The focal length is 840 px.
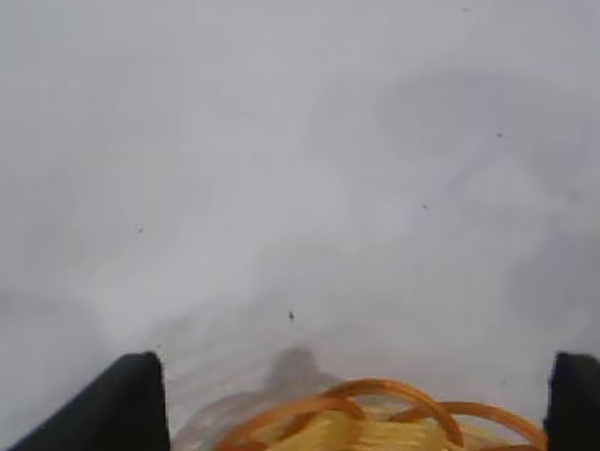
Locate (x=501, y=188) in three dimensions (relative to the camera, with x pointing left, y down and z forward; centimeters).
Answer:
(-6.8, -1.2, 27.8)

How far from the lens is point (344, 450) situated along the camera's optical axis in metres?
0.20

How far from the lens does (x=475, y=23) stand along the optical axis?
291mm

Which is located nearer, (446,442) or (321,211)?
(446,442)

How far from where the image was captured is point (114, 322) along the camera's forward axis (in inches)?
9.54

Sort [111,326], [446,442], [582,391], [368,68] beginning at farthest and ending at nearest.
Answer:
[368,68] → [111,326] → [446,442] → [582,391]

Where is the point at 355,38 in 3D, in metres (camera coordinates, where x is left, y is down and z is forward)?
(-0.019, -0.063, 0.280)

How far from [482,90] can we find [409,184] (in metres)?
0.04

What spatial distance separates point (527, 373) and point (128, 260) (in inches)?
5.02

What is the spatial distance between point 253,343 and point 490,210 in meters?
0.09

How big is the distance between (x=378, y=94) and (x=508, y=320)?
0.280 feet

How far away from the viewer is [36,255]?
0.793ft

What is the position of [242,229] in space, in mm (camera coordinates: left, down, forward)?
(17, 1, 257)

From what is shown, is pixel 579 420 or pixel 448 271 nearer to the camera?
pixel 579 420

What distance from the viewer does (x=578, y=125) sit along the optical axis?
28.9 cm

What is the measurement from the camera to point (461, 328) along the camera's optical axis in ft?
0.86

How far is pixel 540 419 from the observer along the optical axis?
0.841 ft

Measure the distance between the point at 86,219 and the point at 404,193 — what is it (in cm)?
9.9

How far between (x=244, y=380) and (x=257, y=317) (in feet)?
0.06

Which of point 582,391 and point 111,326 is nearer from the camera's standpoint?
point 582,391

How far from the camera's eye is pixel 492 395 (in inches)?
10.14

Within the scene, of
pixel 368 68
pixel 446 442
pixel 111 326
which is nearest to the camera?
pixel 446 442

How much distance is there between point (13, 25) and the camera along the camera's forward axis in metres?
0.26
